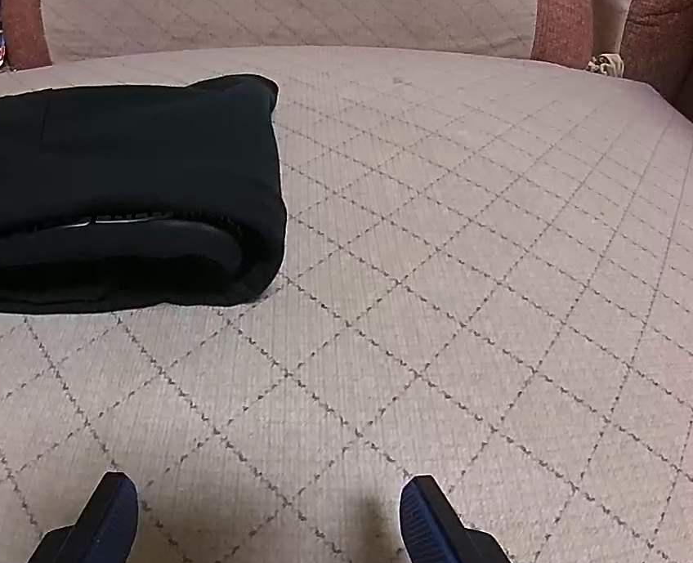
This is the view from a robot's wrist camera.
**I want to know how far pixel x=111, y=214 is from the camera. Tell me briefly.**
About 6.5 inches from the camera.

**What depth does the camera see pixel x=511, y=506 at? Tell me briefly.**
I'd estimate 5.4 inches.

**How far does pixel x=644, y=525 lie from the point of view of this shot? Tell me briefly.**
Looks like 5.0 inches.

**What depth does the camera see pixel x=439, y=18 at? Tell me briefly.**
Looks like 21.1 inches.

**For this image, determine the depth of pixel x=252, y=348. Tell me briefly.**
Maybe 7.1 inches.

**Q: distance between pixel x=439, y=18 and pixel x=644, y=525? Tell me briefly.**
Approximately 22.1 inches.

